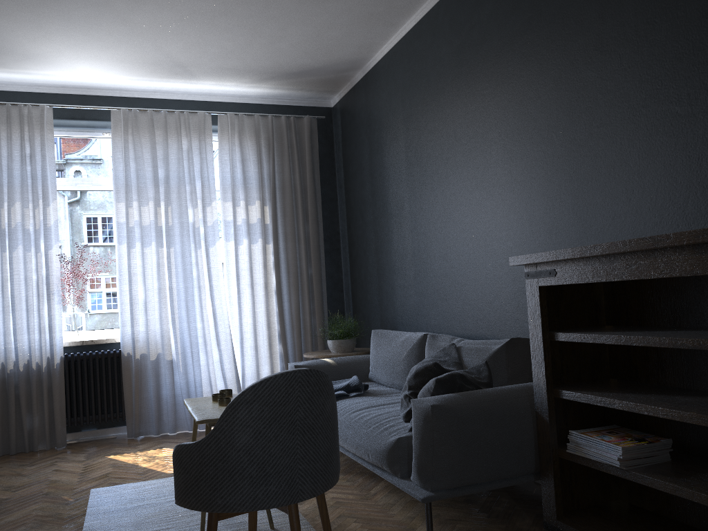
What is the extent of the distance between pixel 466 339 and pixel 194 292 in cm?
255

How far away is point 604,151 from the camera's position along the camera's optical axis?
2.71 meters

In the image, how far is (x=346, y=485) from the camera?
342 centimetres

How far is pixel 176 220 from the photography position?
5331mm

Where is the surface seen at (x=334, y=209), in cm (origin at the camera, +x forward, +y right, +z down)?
(603, -19, -65)

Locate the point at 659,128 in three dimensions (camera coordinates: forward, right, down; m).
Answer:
(2.43, 1.21, -0.58)

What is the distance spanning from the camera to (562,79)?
2946 millimetres

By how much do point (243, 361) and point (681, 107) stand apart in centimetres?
404

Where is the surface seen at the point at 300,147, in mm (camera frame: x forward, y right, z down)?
(5788, -506, -1205)

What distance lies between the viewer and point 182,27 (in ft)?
14.0

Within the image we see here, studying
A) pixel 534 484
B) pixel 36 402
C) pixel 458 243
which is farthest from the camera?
pixel 36 402

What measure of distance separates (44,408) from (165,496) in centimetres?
200

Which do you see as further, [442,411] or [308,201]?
[308,201]

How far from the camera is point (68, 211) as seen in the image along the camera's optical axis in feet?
17.7

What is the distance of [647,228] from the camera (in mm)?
2511

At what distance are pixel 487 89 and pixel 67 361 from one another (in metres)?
3.85

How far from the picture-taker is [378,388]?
4.17 metres

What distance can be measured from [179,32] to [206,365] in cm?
268

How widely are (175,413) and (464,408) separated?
11.1ft

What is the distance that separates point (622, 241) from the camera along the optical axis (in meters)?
2.02

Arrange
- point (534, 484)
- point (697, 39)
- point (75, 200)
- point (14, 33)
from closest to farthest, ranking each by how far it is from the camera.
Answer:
point (697, 39)
point (534, 484)
point (14, 33)
point (75, 200)

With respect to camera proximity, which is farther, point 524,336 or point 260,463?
point 524,336
